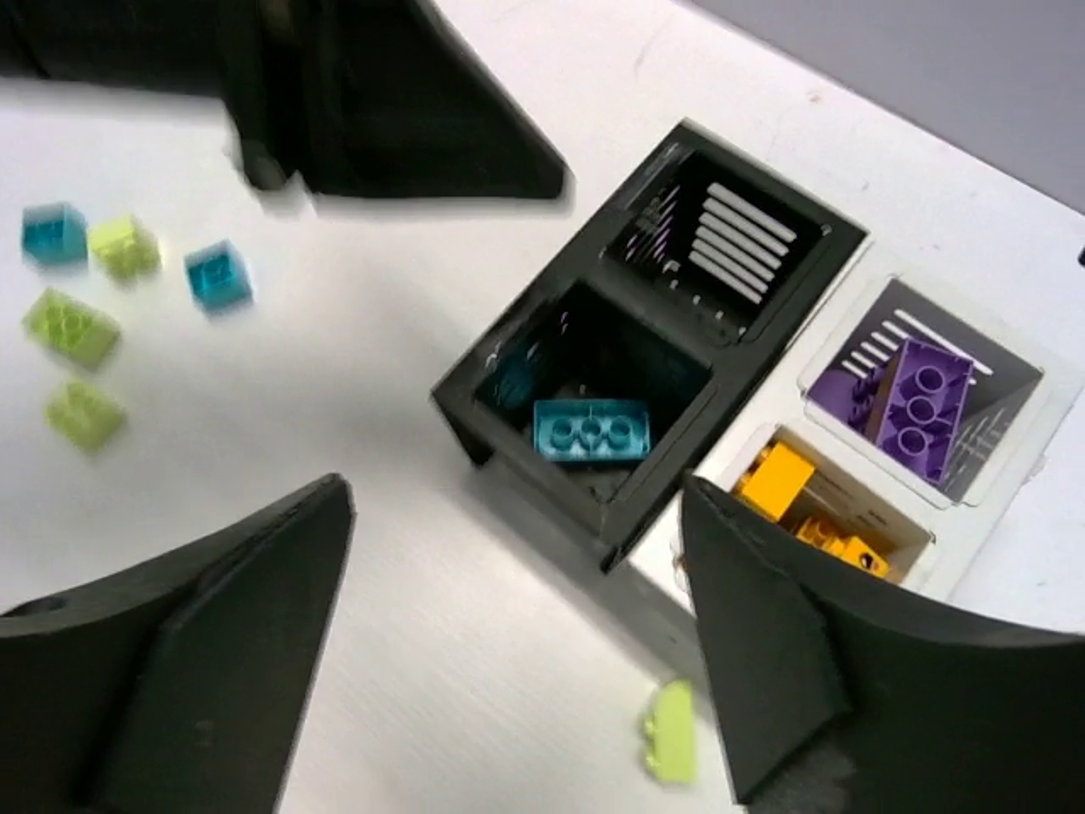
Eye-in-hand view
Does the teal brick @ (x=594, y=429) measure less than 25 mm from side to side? No.
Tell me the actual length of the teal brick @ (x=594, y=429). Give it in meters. 0.065 m, roughly.
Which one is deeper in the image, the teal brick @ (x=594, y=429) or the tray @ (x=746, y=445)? The more distant is the teal brick.
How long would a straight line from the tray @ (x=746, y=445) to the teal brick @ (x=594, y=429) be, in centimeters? Estimated: 11.0 cm.
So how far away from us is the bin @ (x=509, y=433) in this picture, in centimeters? Depth: 28.2 cm.
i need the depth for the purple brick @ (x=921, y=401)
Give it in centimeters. It's 30.1 cm away.
